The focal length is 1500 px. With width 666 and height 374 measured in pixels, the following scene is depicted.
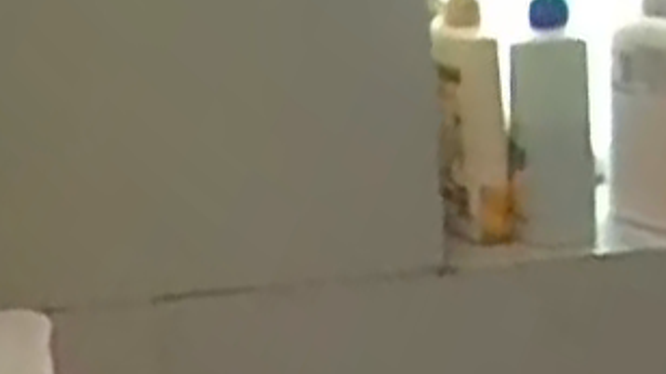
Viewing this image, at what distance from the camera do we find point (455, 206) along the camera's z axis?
1.230 metres

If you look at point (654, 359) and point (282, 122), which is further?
point (654, 359)

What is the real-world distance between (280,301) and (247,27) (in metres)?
0.328

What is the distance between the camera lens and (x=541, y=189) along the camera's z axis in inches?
50.20

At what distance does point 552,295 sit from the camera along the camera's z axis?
1.278 m

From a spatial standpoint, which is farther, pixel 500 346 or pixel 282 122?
pixel 500 346

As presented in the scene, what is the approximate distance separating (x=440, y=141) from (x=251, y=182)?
179 mm

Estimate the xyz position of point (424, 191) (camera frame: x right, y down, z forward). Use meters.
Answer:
(0.073, 0.003, 1.195)

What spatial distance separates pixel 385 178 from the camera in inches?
46.70

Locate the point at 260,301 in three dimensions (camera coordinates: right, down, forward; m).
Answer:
(-0.067, 0.105, 1.379)

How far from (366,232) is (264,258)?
0.373ft

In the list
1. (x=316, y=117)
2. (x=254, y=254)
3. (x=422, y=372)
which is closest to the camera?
(x=316, y=117)

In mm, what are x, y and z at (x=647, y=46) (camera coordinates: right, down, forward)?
(229, -103, 1101)

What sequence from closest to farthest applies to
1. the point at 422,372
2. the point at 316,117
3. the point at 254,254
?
the point at 316,117, the point at 254,254, the point at 422,372

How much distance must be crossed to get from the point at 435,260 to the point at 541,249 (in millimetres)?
87

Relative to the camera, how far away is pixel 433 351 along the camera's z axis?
4.598ft

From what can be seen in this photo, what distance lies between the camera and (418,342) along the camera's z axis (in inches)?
54.75

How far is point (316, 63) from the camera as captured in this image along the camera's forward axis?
3.643 ft

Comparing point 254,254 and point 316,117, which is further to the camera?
point 254,254

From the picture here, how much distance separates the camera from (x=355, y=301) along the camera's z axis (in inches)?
52.92

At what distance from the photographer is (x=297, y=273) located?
1.314 metres

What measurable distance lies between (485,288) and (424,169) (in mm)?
156

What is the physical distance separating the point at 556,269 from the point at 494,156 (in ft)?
0.344
